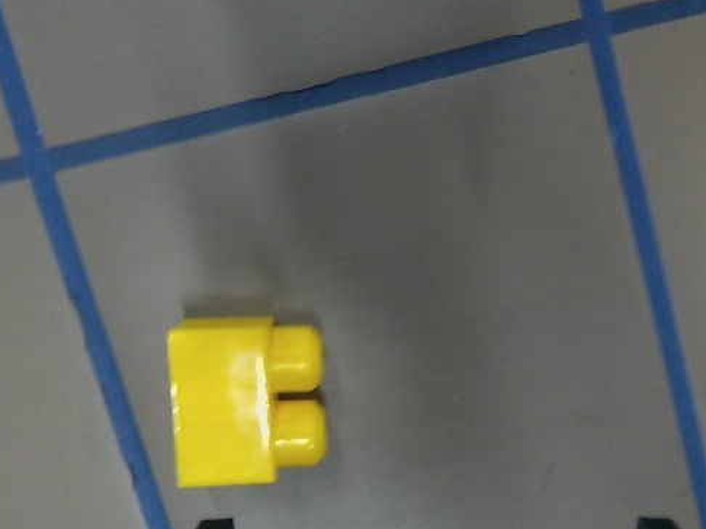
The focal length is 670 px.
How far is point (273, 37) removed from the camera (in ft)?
0.917

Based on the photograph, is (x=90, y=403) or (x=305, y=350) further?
(x=90, y=403)

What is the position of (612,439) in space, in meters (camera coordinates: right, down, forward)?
(0.116, 0.079, 0.294)

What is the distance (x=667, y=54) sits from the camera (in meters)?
0.282

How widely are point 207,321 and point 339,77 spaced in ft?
0.374

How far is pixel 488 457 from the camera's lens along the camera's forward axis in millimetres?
294

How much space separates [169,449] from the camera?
291mm

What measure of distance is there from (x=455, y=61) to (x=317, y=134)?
0.212 ft

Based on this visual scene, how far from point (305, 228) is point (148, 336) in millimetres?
80

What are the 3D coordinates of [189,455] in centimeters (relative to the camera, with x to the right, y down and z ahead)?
(-6.3, 7.3, 26.0)

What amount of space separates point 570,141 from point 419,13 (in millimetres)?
82

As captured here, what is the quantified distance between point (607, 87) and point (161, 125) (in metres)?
0.186

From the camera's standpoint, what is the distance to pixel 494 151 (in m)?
0.284

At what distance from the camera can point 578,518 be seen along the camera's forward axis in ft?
0.973

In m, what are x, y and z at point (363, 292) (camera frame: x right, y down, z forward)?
(0.005, 0.012, 0.288)

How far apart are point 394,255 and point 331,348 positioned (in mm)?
48

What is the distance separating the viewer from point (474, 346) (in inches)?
11.42

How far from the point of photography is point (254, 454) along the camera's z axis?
0.261m

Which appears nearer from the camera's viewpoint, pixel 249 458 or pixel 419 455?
pixel 249 458

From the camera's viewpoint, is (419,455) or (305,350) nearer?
(305,350)

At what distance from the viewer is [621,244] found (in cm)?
28.8
